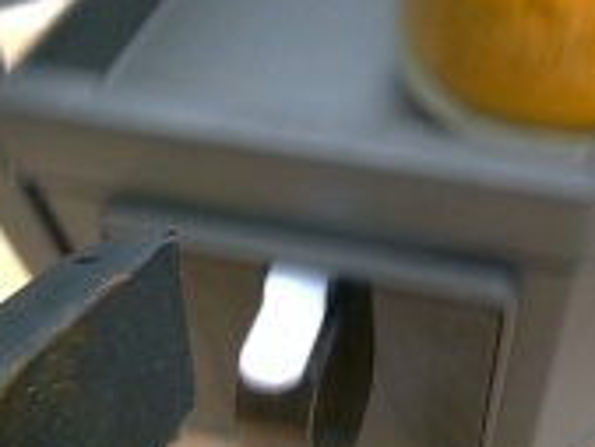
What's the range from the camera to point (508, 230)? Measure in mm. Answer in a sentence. The camera sees point (508, 230) at a depth of 131 mm.
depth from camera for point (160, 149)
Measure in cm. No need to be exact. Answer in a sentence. The camera is separated from point (160, 149) by 15 cm.
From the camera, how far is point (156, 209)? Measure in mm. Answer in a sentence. The depth of point (156, 209) is 155 mm.
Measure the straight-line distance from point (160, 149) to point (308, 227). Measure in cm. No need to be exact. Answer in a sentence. The vector from point (160, 149) to point (308, 227) has a length of 3 cm.
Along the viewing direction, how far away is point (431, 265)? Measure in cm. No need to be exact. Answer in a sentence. Point (431, 265) is at a depth of 14 cm.
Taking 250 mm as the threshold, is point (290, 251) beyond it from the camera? No.
